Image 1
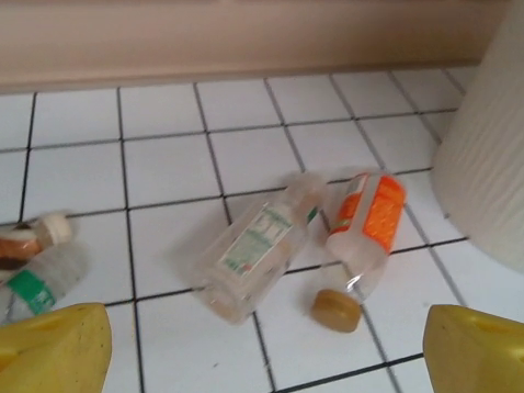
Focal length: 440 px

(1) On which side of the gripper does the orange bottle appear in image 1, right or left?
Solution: Right
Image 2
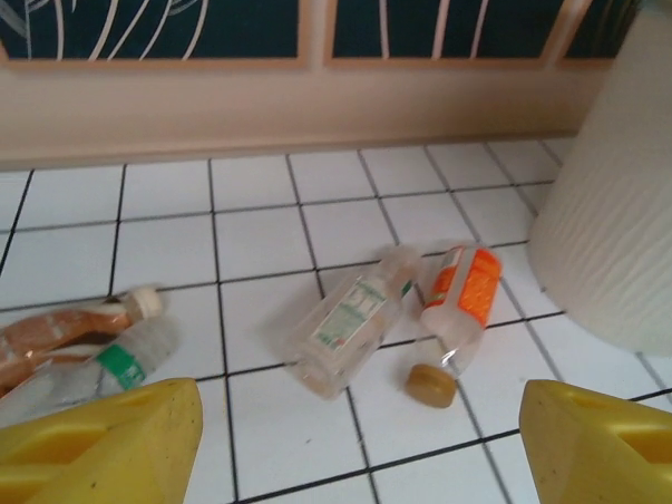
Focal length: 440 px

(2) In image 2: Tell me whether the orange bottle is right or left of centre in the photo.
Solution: Right
